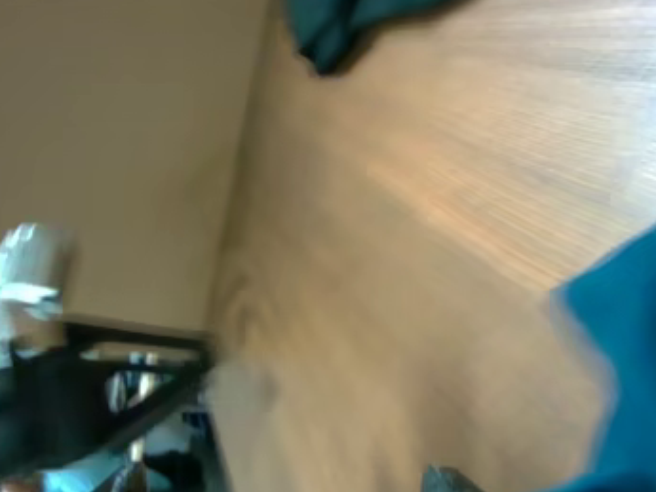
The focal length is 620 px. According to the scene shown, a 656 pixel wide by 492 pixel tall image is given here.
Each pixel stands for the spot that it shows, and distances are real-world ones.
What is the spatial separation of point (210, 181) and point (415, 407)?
55.6 cm

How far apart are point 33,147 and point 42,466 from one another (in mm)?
584

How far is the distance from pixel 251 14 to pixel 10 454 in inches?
25.15

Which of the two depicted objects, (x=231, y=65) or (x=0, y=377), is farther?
(x=231, y=65)

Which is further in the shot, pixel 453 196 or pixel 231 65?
pixel 231 65

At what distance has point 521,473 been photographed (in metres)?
0.286

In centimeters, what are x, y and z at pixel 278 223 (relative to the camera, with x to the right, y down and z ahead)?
(-5.3, -2.4, 65.0)

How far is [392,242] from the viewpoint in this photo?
0.422 m

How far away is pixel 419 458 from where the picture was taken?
0.364m

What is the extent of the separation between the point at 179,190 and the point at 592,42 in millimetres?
647

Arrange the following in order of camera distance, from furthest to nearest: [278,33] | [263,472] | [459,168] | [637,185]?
[278,33], [263,472], [459,168], [637,185]

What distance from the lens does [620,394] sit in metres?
0.165

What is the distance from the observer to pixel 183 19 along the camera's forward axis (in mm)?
760

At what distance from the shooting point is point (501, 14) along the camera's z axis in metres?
0.343

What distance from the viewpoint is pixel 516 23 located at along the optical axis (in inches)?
12.99

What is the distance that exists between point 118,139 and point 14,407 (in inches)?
22.26

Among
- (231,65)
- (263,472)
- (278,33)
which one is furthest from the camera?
(231,65)

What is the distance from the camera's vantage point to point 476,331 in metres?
0.329

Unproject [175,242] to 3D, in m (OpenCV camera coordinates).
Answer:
(-0.216, -0.005, 0.868)

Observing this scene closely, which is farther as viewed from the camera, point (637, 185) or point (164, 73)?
point (164, 73)

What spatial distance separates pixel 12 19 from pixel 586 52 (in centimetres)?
65.9

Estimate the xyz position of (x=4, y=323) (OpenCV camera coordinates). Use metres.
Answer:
(-0.162, 0.039, 0.300)

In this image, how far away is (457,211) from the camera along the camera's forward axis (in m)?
0.358
